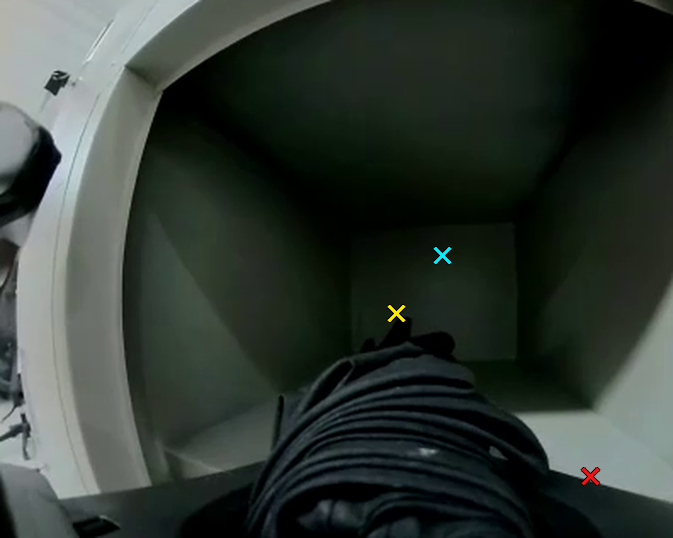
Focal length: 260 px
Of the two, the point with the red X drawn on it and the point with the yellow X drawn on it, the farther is the point with the yellow X drawn on it.
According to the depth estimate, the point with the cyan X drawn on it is 40 cm from the camera.
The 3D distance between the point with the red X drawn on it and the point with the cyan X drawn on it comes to 37 cm.
